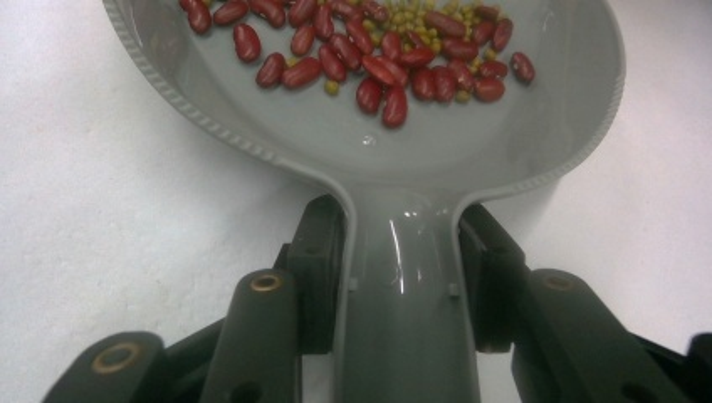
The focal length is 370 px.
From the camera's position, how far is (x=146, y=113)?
11.8 cm

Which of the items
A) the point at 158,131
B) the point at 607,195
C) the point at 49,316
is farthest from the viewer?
the point at 607,195

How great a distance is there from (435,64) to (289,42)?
55mm

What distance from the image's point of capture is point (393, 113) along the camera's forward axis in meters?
0.12

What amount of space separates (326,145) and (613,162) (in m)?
0.12

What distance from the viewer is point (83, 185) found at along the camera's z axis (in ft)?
0.35

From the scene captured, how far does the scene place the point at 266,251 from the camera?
0.11m

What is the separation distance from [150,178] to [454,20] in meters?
0.12

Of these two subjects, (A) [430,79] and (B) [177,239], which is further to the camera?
(A) [430,79]

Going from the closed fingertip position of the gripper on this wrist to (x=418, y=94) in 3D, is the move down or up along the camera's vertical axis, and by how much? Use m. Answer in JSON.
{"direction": "up", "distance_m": 0.045}

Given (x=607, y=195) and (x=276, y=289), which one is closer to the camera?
(x=276, y=289)

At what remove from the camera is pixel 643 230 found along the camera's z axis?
142mm

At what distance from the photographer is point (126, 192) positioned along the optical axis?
0.11 meters

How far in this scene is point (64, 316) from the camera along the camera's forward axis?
9.4 centimetres

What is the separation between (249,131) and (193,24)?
4.3 cm

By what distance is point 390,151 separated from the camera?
0.12m

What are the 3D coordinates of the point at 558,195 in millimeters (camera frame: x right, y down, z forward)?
(78, -2, 139)

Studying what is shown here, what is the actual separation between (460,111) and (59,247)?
5.18 inches

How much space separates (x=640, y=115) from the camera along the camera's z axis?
165 mm

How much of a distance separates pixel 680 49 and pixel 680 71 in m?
0.02

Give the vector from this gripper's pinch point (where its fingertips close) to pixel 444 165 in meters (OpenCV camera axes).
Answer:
(0.019, -0.019, 0.004)

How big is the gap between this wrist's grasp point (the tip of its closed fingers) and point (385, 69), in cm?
5.2

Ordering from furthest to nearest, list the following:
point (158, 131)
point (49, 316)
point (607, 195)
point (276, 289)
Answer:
point (607, 195) > point (158, 131) > point (49, 316) > point (276, 289)

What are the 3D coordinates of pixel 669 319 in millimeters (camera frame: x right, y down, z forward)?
(113, 43, 130)

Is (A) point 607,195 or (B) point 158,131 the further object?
(A) point 607,195

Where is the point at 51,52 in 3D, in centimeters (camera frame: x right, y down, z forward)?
(-10.0, -4.9, 11.8)

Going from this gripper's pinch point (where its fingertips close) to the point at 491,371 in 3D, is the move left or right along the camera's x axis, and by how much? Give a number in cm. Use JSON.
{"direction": "right", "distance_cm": 2.7}
